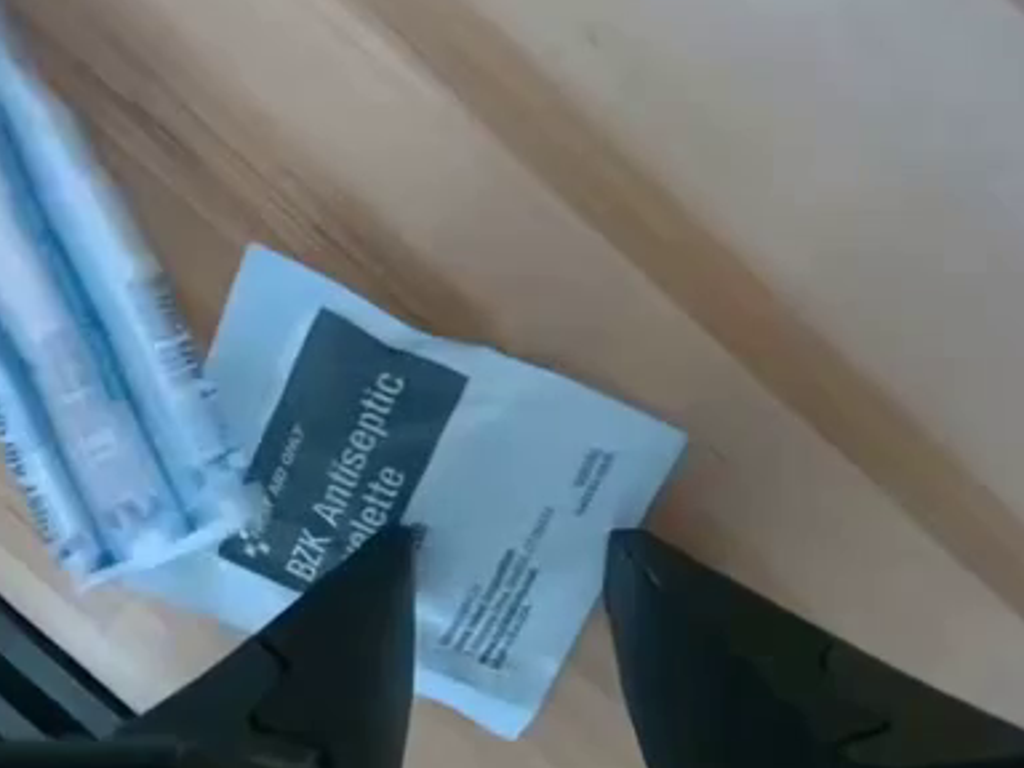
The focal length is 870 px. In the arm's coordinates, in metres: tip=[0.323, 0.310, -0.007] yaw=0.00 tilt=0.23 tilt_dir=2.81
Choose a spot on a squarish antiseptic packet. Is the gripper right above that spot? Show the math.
Squarish antiseptic packet: at (433, 532)
Spot straight below the gripper: (523, 564)
Offset right in the image ≈ -0.010 m
Offset up in the image ≈ 0.005 m
Image right, in the arm's axes = (cos(yaw), sin(yaw)) = (cos(0.00), sin(0.00)) = (1.000, 0.000)
Image up, in the arm's axes = (-sin(yaw), cos(yaw)) = (0.000, 1.000)
Move = offset right × image right + offset up × image up = -0.010 × (1.000, 0.000) + 0.005 × (0.000, 1.000) = (-0.010, 0.005) m
Goal = tip + move = (0.323, 0.310) + (-0.010, 0.005) = (0.313, 0.315) m
Length of the move = √((-0.010)² + 0.005²) = 0.011 m
Lined up (within 0.02 m)? 0.011 < 0.02, so yes
